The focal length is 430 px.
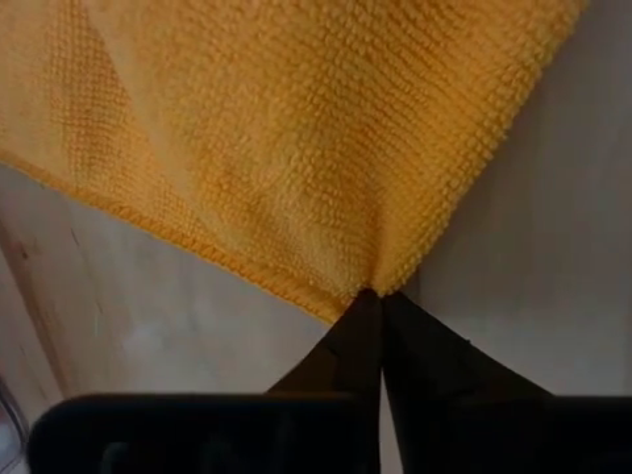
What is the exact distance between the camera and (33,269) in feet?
0.442

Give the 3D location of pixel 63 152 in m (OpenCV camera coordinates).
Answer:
(-0.063, -0.021, 0.111)

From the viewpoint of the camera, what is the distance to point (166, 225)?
110 millimetres

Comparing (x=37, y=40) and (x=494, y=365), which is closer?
(x=494, y=365)

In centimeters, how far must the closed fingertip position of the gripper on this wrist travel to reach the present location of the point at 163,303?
6.2

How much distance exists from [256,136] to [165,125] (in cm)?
2.2

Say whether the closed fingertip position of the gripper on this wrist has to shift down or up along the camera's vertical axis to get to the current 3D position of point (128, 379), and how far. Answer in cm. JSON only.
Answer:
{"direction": "down", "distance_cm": 2.6}

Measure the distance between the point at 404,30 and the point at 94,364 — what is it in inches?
5.36

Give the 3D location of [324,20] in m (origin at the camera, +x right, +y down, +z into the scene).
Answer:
(0.002, -0.041, 0.081)

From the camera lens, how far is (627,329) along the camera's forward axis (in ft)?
0.281

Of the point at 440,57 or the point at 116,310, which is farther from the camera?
the point at 116,310

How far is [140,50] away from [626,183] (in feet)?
0.326

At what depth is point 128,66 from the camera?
0.307 ft

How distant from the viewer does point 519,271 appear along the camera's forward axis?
8.7cm

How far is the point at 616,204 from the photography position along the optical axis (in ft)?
0.251

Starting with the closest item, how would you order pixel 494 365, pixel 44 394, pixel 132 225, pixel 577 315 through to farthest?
pixel 494 365 < pixel 577 315 < pixel 132 225 < pixel 44 394

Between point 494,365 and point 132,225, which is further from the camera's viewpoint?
point 132,225

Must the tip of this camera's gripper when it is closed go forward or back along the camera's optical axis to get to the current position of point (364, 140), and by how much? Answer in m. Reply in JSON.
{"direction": "back", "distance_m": 0.022}

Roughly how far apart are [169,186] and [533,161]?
82 millimetres

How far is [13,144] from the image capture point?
0.377 feet

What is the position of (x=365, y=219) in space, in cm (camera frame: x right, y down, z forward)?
(1.1, -0.4, 9.3)

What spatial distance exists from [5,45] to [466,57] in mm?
104

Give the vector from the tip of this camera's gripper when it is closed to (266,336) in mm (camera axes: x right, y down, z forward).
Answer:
(-31, 6, 7)

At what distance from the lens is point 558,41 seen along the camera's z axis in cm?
6.9

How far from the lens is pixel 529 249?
0.084 metres

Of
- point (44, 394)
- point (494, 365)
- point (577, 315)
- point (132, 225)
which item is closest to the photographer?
point (494, 365)

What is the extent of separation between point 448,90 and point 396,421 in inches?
2.64
